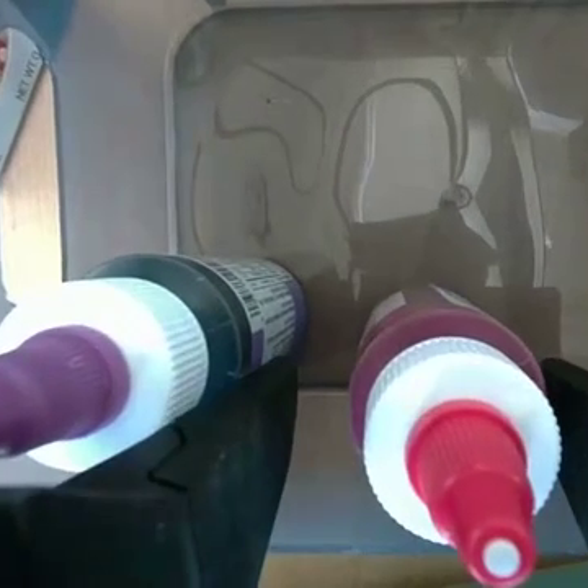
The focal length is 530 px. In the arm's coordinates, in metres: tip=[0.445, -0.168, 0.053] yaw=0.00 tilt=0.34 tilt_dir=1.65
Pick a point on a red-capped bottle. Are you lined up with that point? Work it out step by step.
Red-capped bottle: pixel (456, 428)
Spot straight below the gripper: (426, 382)
Error right in the image: about 0.000 m
Error up in the image: about 0.003 m
Image right, in the arm's axes = (cos(yaw), sin(yaw)) = (cos(0.00), sin(0.00)) = (1.000, 0.000)
Image up, in the arm's axes = (-sin(yaw), cos(yaw)) = (0.000, 1.000)
Move = error right * image right + error up * image up = 0.000 * (1.000, 0.000) + 0.003 * (0.000, 1.000) = (0.000, 0.003) m
Target = tip + move = (0.445, -0.168) + (0.000, 0.003) = (0.445, -0.165) m
Distance to move = sqrt(0.000^2 + 0.003^2) = 0.003 m
Lined up (within 0.02 m)? 0.003 < 0.02, so yes
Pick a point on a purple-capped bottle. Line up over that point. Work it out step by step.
Purple-capped bottle: pixel (98, 379)
Spot straight below the gripper: (426, 382)
Error right in the image: about -0.044 m
Error up in the image: about 0.009 m
Image right, in the arm's axes = (cos(yaw), sin(yaw)) = (cos(0.00), sin(0.00)) = (1.000, 0.000)
Image up, in the arm's axes = (-sin(yaw), cos(yaw)) = (0.000, 1.000)
Move = error right * image right + error up * image up = -0.044 * (1.000, 0.000) + 0.009 * (0.000, 1.000) = (-0.044, 0.009) m
Target = tip + move = (0.445, -0.168) + (-0.044, 0.009) = (0.401, -0.159) m
Distance to move = sqrt((-0.044)^2 + 0.009^2) = 0.045 m
Lined up already (within 0.02 m)? 0.045 >= 0.02, so no
